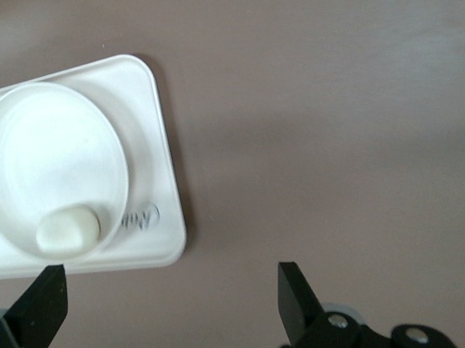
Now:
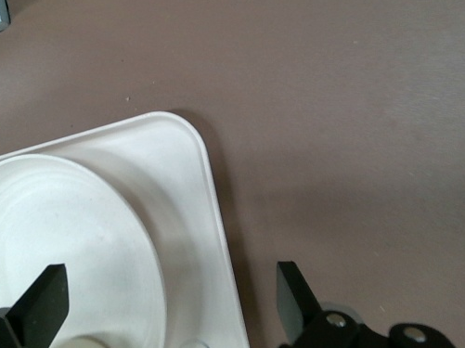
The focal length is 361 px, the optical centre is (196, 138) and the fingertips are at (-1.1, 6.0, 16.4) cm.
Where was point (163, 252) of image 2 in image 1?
[128, 148]
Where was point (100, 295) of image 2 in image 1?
[86, 178]
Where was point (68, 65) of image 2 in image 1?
[60, 20]
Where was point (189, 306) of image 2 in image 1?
[144, 181]
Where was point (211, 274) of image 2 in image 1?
[158, 161]
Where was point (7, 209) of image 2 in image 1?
[20, 123]
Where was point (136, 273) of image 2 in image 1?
[110, 162]
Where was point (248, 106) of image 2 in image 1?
[183, 52]
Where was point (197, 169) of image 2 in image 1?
[149, 94]
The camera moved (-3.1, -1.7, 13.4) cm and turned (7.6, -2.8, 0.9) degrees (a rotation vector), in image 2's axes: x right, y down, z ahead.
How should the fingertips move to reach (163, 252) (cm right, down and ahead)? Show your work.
In image 1: (128, 148)
Lens distortion: small
With the camera's turn undone = (128, 148) rotated by (-7.6, 2.8, -0.9) degrees = (146, 197)
Disparity in y = 197 − 252 = -55 px
Pixels from centre = 197 − 138 = 59 px
Depth = (focal length × move down − pixels from centre × move ahead) ÷ disparity = (361 × (-1.7) − 59 × 13.4) ÷ (-55) = (-613.7 − 790.6) ÷ (-55) = -1404.3 ÷ (-55) = 25.5 cm
Right of the camera = (x − centre x) × depth ÷ focal length = (163 − 196) × 25.5 ÷ 361 = -2.3 cm
Down from the camera = (y − centre y) × depth ÷ focal length = (252 − 138) × 25.5 ÷ 361 = 8.1 cm
Offset = (right, down, depth) − fingertips = (-2.3, 8.1, 25.5) − (-1.1, 6.0, 16.4) = (-1.2, 2.1, 9.1) cm
Would the fingertips close on that exact spot? no
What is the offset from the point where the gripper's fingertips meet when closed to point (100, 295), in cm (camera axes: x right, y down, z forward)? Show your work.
In image 1: (86, 178)
Lens distortion: small
With the camera's turn undone = (86, 178) rotated by (-7.6, 2.8, -0.9) degrees = (104, 228)
Disparity in y = 228 − 295 = -67 px
Pixels from centre = 228 − 138 = 90 px
Depth = (focal length × move down − pixels from centre × move ahead) ÷ disparity = (361 × (-1.7) − 90 × 13.4) ÷ (-67) = (-613.7 − 1206) ÷ (-67) = -1819.7 ÷ (-67) = 27.2 cm
Right of the camera = (x − centre x) × depth ÷ focal length = (100 − 196) × 27.2 ÷ 361 = -7.2 cm
Down from the camera = (y − centre y) × depth ÷ focal length = (295 − 138) × 27.2 ÷ 361 = 11.8 cm
Offset = (right, down, depth) − fingertips = (-7.2, 11.8, 27.2) − (-1.1, 6.0, 16.4) = (-6.1, 5.8, 10.8) cm
Would the fingertips close on that exact spot? no
